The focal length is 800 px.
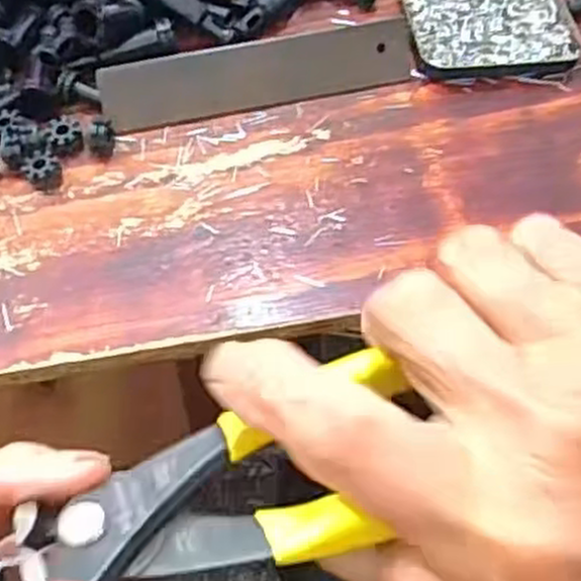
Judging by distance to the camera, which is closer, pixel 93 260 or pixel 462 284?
pixel 462 284

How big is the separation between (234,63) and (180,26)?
4.4 centimetres

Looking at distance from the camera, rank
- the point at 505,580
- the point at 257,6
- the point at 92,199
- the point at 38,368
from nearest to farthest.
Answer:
1. the point at 505,580
2. the point at 38,368
3. the point at 92,199
4. the point at 257,6

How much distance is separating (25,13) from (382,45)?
21.6 cm

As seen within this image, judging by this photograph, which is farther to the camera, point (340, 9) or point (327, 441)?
point (340, 9)

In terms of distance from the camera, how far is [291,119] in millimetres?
448

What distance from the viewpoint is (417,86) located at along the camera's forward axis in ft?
1.507

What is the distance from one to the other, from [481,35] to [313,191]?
0.154 metres

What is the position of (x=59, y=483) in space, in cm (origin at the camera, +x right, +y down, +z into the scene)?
(-5.3, 4.4, 18.2)

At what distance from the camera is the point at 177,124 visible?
44.5cm

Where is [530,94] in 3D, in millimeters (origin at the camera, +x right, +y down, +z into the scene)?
(138, -113, 458)

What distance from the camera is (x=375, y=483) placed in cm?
16.0

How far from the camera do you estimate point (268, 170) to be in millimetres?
427

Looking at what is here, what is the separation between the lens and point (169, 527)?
181mm

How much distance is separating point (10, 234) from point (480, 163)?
0.823ft

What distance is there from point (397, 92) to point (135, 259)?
181 millimetres

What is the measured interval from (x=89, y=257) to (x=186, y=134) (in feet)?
0.301

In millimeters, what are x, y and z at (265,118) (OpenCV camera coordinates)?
(-14, -97, 449)

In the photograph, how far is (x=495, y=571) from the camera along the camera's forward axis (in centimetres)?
15.3

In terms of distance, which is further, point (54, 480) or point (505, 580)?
point (54, 480)

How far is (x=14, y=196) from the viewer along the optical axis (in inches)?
16.52

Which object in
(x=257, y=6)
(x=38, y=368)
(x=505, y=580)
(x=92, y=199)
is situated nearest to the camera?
(x=505, y=580)

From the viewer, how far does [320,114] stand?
450 millimetres
